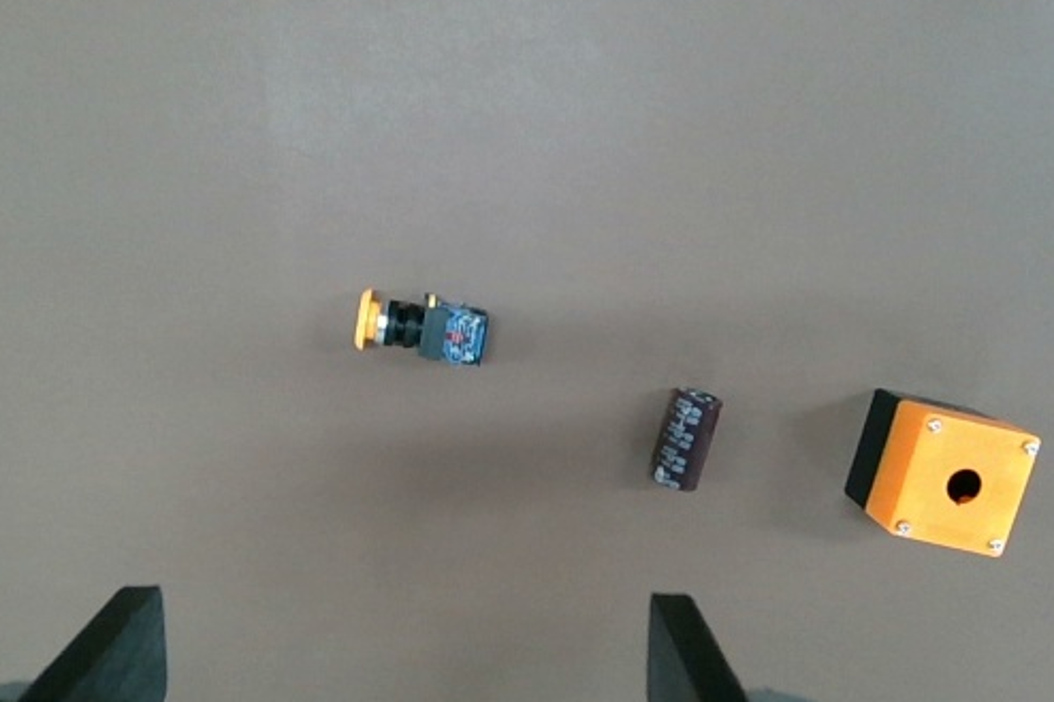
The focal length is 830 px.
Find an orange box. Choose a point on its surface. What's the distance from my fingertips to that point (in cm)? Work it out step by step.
Where the fingertips would meet: at (413, 613), depth ≈ 16.4 cm
Orange box: at (939, 474), depth ≈ 48.6 cm
Forward = object depth − fingertip depth = 48.6 − 16.4 = 32.2 cm
Right of the fingertips ≈ 29.0 cm
Down from the fingertips ≈ 3.6 cm
Distance = √(forward² + right² + down²) = √(32.2² + 29.0² + 3.6²) = 43.5 cm
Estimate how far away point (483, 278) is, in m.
0.533
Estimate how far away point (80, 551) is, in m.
0.565
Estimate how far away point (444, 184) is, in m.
0.524
